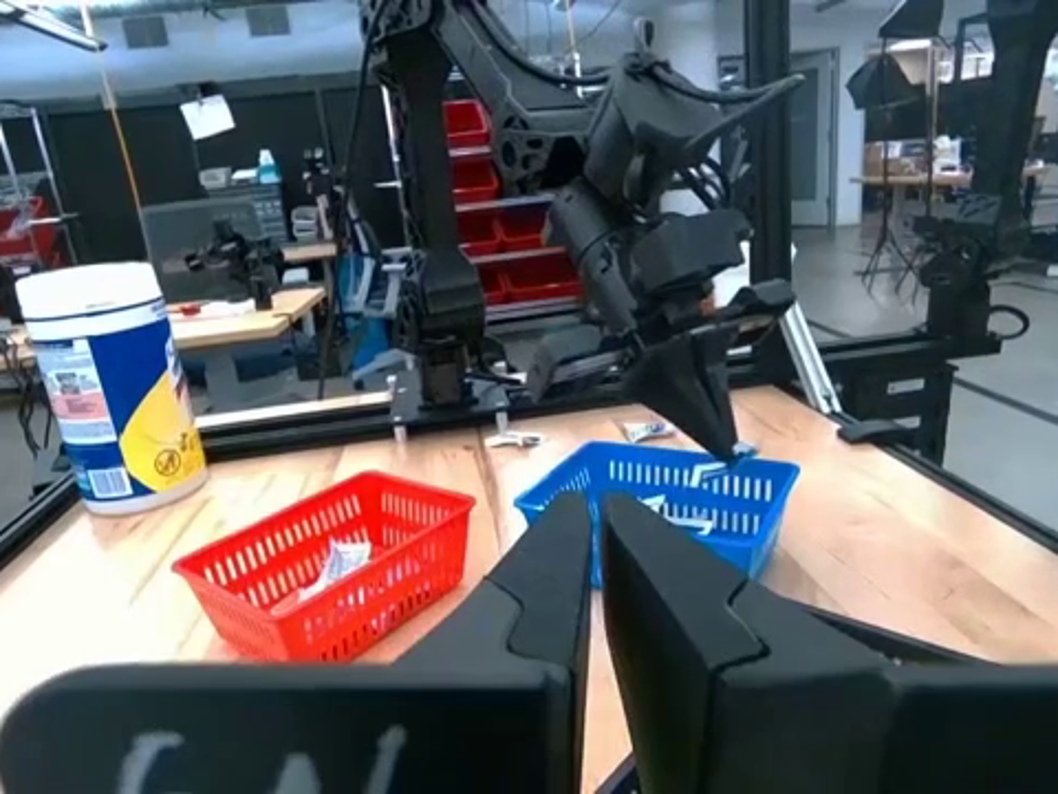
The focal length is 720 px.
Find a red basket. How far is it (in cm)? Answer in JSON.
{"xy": [250, 572], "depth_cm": 44.0}
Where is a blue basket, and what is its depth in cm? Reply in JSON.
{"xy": [739, 497], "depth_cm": 47.2}
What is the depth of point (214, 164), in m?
3.920
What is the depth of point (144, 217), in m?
2.544
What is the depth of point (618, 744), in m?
0.317
